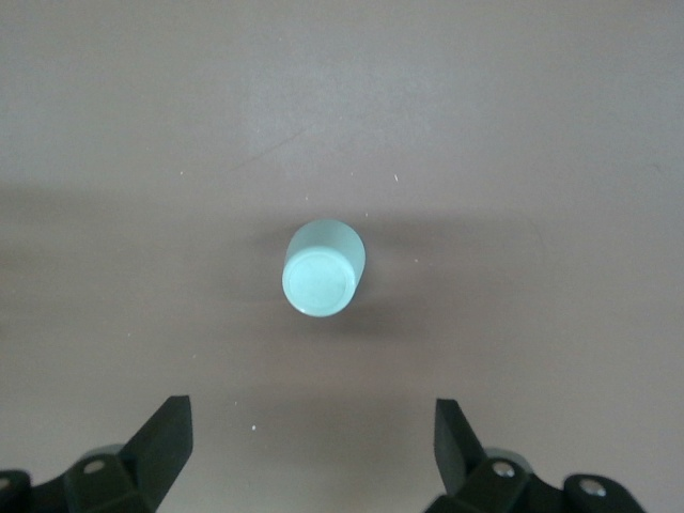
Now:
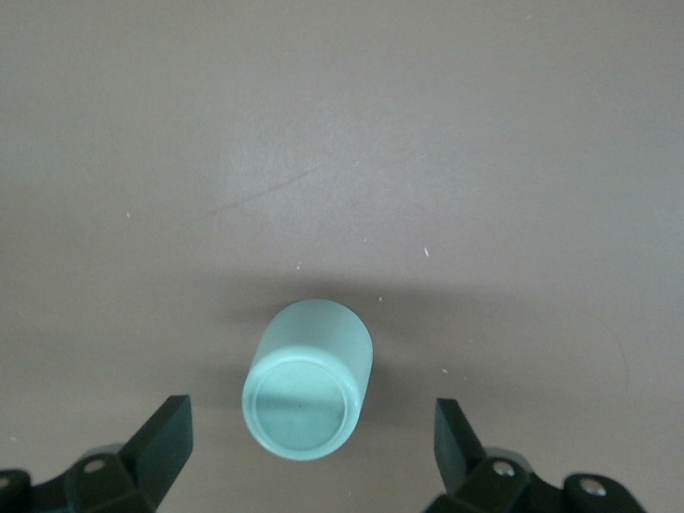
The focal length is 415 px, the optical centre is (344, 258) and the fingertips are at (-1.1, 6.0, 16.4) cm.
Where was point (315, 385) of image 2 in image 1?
[326, 269]
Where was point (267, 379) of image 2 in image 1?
[296, 269]
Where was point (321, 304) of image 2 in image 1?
[325, 220]
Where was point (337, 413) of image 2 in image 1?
[341, 285]
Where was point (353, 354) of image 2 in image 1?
[350, 250]
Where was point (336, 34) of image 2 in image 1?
[316, 20]
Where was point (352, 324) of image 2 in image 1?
[348, 232]
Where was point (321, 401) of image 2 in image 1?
[330, 278]
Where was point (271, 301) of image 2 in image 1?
[290, 225]
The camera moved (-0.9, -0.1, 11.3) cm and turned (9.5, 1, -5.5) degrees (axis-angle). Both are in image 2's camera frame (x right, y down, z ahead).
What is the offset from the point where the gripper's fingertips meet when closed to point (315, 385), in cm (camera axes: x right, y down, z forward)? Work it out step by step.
Match in image 1: (326, 269)
Lens distortion: small
Without the rotation = (326, 269) rotated by (-9.5, -1, 5.5) degrees = (314, 337)
Shift in y = 337 - 385 = -48 px
Pixels from centre = 337 - 258 = 79 px
Depth = (focal length * move down - pixels from centre * move ahead) / shift = (415 * (-0.1) - 79 * 11.3) / (-48) = (-41.5 - 892.7) / (-48) = -934.2 / (-48) = 19.5 cm
Right of the camera = (x - centre x) * depth / focal length = (315 - 344) * 19.5 / 415 = -1.4 cm
Down from the camera = (y - centre y) * depth / focal length = (385 - 258) * 19.5 / 415 = 6.0 cm
Offset = (right, down, depth) - fingertips = (-1.4, 6.0, 19.5) - (-1.1, 6.0, 16.4) = (-0.3, 0.0, 3.1) cm
Would closing now pinch that exact spot? no
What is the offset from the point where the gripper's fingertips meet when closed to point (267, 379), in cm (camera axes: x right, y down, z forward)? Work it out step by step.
Match in image 1: (296, 269)
Lens distortion: small
Without the rotation = (296, 269) rotated by (-9.5, -1, 5.5) degrees = (284, 334)
Shift in y = 334 - 379 = -45 px
Pixels from centre = 334 - 258 = 76 px
Depth = (focal length * move down - pixels from centre * move ahead) / shift = (415 * (-0.1) - 76 * 11.3) / (-45) = (-41.5 - 858.8) / (-45) = -900.3 / (-45) = 20.0 cm
Right of the camera = (x - centre x) * depth / focal length = (267 - 344) * 20.0 / 415 = -3.7 cm
Down from the camera = (y - centre y) * depth / focal length = (379 - 258) * 20.0 / 415 = 5.8 cm
Offset = (right, down, depth) - fingertips = (-3.7, 5.8, 20.0) - (-1.1, 6.0, 16.4) = (-2.6, -0.2, 3.6) cm
Would closing now pinch that exact spot? no
